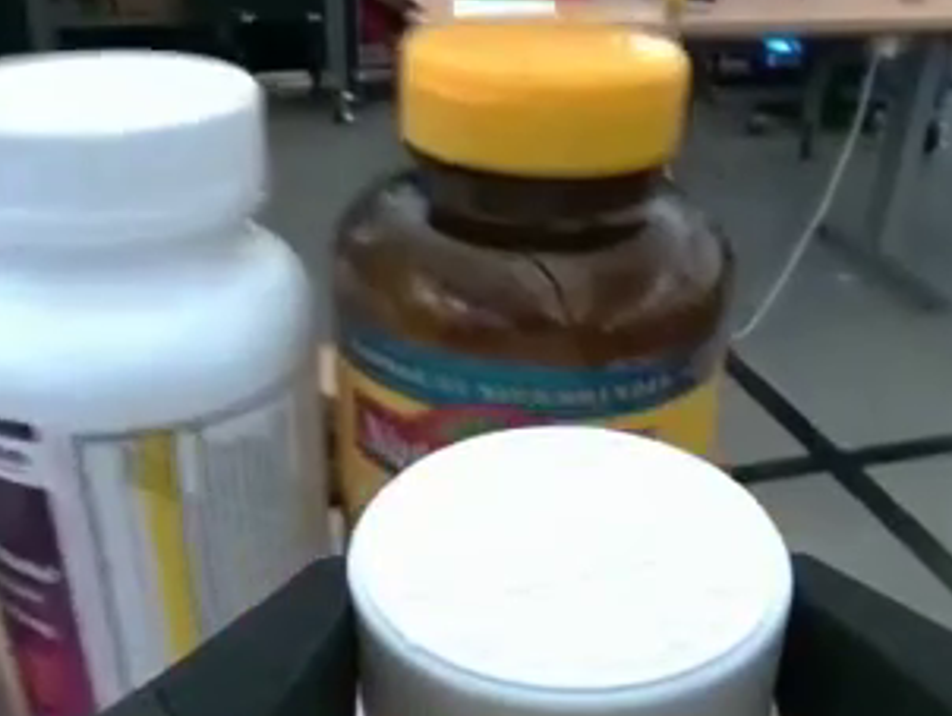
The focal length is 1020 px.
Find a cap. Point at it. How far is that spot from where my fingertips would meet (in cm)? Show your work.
Where the fingertips would meet: pixel (557, 595), depth ~ 10.9 cm
Cap: pixel (568, 563), depth ~ 9.4 cm
Forward = object depth - fingertip depth = 9.4 - 10.9 = -1.5 cm
Right of the fingertips ~ 0.0 cm
Down from the fingertips ~ -0.6 cm
Distance = sqrt(forward**2 + right**2 + down**2) = sqrt((-1.5)**2 + 0.0**2 + (-0.6)**2) = 1.6 cm
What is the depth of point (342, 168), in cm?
354.8
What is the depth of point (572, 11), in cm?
221.0
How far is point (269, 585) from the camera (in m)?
0.18
